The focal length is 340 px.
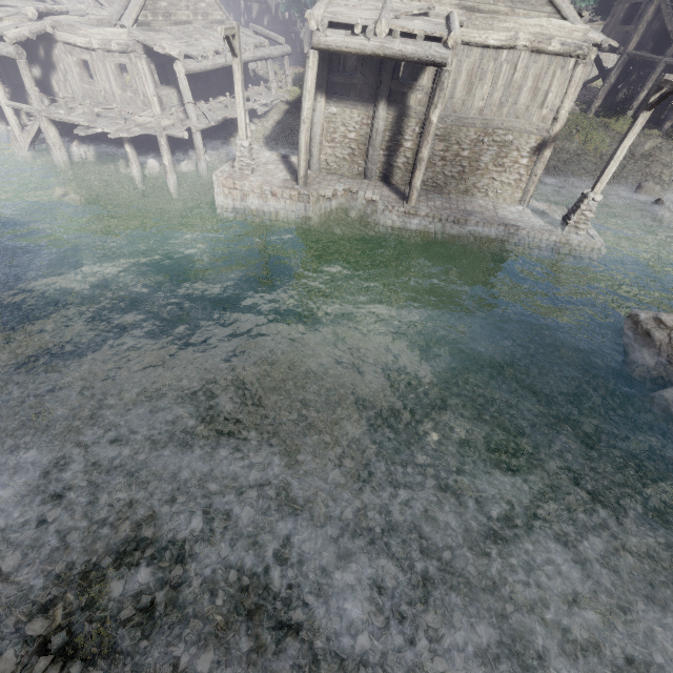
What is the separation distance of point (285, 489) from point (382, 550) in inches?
78.4

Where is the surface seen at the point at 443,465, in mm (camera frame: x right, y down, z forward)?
(2215, 2674, 6984)

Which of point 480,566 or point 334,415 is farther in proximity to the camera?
point 334,415

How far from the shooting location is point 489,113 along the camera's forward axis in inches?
525

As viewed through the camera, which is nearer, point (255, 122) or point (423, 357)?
point (423, 357)

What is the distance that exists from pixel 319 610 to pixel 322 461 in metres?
2.44

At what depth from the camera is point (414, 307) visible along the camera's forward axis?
1106cm

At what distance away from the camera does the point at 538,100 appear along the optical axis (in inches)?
504

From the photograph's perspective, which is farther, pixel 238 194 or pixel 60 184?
pixel 60 184

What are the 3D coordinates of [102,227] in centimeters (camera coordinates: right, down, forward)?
(-953, -443, 1371)

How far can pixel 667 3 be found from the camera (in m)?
18.6

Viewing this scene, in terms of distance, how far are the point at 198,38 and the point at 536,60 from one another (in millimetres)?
16032

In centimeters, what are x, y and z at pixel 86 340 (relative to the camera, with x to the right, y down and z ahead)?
(-667, 10, 899)

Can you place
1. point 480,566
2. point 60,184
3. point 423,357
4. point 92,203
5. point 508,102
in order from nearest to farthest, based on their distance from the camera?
point 480,566, point 423,357, point 508,102, point 92,203, point 60,184

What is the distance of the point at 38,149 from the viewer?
62.5ft

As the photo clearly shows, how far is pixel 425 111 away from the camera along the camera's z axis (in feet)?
44.7

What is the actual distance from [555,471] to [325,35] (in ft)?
46.2

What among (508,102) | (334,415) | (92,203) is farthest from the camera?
(92,203)

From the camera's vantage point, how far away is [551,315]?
1115cm

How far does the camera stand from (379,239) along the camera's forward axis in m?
14.1

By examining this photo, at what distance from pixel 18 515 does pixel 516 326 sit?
491 inches

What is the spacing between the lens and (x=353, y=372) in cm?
879

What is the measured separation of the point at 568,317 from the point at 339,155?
37.7ft
